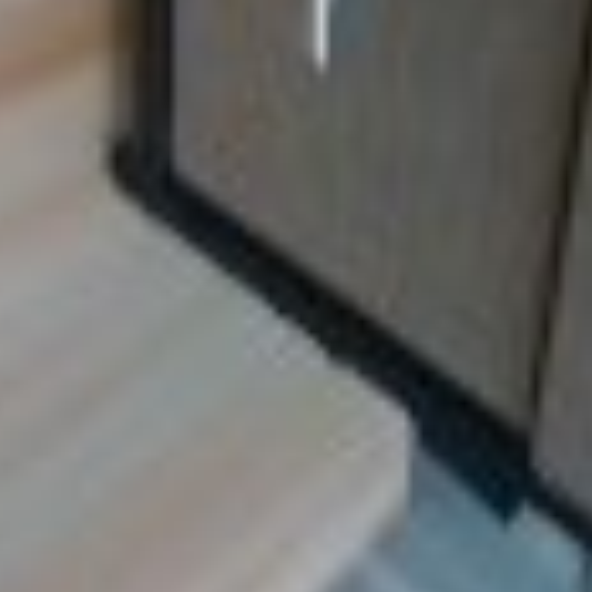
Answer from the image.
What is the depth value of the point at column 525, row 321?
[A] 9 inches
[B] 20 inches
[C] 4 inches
B
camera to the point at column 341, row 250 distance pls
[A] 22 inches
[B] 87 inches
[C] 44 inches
A
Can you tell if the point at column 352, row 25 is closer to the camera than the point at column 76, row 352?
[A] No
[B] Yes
B
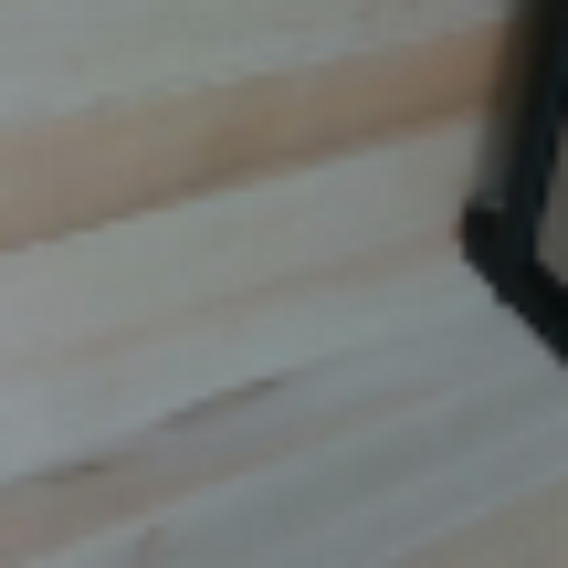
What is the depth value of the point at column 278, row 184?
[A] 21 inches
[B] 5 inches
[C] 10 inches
A
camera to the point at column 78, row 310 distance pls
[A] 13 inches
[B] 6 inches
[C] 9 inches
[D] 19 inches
D
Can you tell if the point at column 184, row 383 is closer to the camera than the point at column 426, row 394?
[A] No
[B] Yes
B
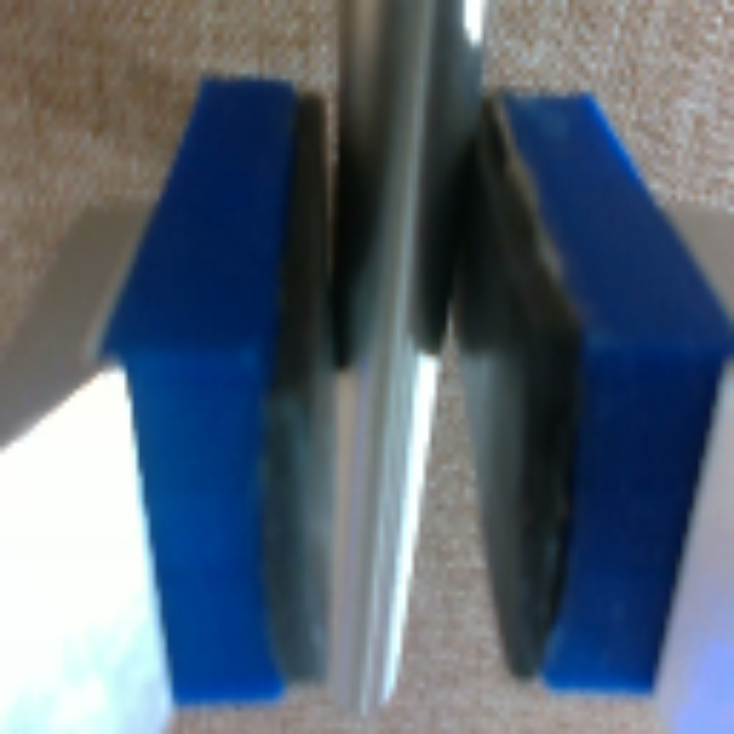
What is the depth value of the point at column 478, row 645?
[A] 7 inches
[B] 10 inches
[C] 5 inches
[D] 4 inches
A
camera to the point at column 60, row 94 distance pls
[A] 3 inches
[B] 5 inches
B
